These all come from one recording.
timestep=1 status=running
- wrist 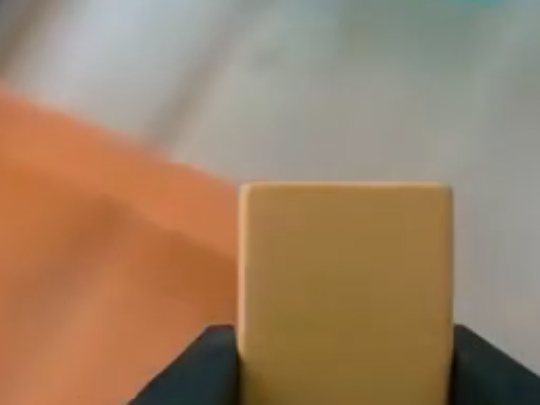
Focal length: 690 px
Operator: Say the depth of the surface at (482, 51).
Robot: 23.1 cm
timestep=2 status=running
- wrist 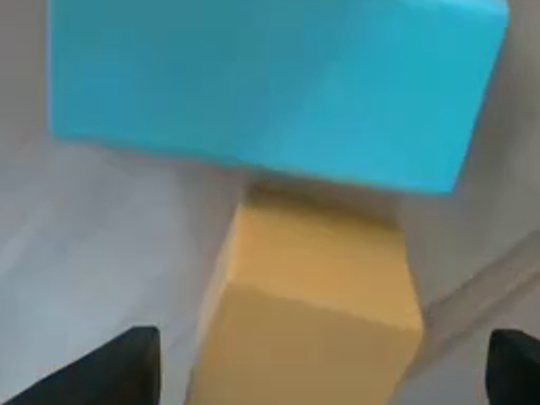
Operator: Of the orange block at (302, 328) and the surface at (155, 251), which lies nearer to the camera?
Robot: the orange block at (302, 328)
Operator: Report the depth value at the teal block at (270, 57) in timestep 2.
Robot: 9.2 cm
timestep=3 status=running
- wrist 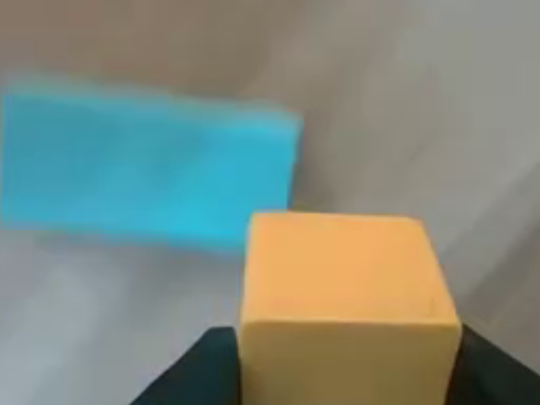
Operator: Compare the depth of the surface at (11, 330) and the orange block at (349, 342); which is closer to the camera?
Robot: the orange block at (349, 342)
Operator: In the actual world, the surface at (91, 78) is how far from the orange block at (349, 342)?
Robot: 9.1 cm
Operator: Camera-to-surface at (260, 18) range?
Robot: 15.1 cm
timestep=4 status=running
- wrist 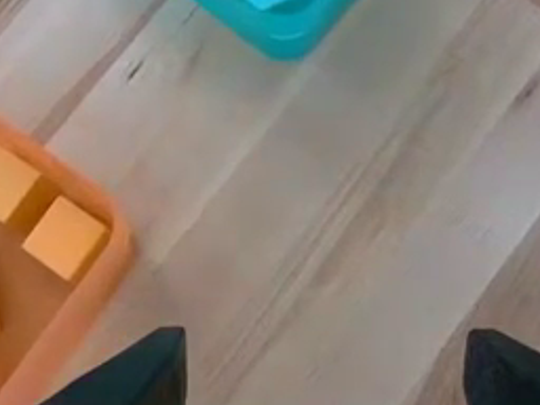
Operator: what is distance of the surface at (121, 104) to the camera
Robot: 36.0 cm
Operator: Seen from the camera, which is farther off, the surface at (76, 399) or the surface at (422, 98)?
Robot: the surface at (422, 98)
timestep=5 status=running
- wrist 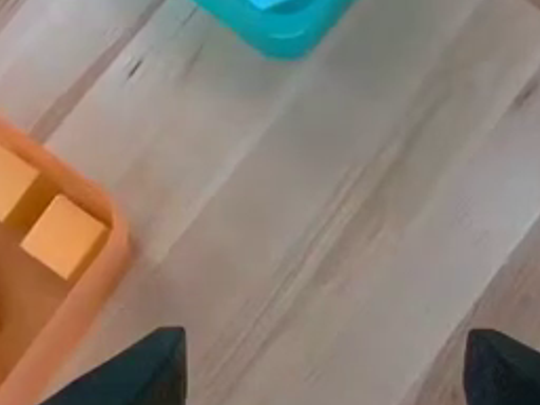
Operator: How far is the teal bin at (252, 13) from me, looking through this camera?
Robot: 30.9 cm
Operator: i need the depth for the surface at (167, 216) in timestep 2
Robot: 11.9 cm
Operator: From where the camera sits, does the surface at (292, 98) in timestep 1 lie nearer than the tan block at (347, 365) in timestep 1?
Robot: no
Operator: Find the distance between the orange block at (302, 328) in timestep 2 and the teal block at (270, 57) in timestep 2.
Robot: 3.7 cm
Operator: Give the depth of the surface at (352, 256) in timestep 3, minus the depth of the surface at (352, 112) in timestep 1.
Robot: -12.9 cm
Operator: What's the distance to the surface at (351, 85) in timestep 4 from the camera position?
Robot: 35.4 cm
